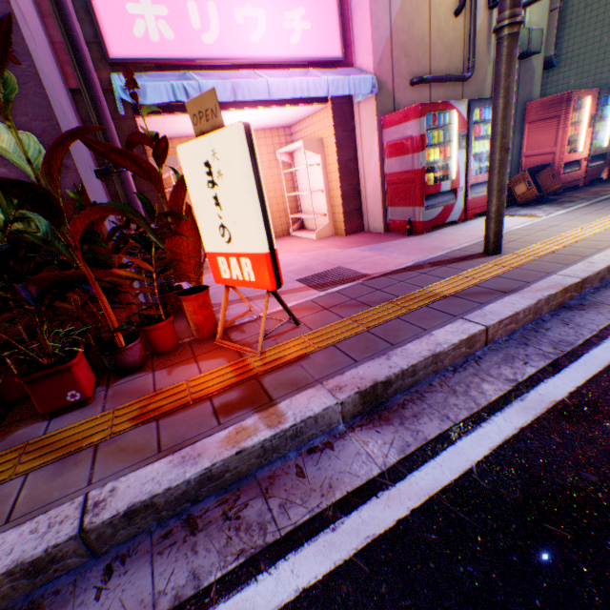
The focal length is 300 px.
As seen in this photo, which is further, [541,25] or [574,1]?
[574,1]

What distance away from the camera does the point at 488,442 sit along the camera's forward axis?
1.68 meters

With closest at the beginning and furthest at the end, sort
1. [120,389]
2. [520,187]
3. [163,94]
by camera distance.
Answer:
1. [120,389]
2. [163,94]
3. [520,187]

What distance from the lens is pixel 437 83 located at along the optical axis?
5.77 metres

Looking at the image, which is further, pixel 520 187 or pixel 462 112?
pixel 520 187

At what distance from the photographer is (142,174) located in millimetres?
2562

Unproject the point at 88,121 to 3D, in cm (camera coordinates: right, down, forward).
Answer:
(-303, -256, 426)

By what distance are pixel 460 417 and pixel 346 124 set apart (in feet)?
19.5

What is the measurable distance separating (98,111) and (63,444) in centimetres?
362

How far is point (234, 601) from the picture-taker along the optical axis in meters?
1.21

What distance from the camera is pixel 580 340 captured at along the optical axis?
2.36m

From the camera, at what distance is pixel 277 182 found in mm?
7566

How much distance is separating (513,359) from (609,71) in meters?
9.92

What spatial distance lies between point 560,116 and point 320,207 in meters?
5.57

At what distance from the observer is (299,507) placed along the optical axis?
1.50m

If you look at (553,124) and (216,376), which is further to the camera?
(553,124)

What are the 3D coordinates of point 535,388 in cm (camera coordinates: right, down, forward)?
(150, 55, 199)

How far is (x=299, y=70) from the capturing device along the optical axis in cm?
511

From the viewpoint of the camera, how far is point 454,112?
5.25 m

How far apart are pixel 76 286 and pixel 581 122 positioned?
10.3 m

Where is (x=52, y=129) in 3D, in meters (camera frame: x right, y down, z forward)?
(-1.93, -1.35, 2.34)

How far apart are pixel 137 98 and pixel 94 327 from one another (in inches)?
75.8

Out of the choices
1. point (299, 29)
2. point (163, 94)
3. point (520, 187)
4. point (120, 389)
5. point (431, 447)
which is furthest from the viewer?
point (520, 187)
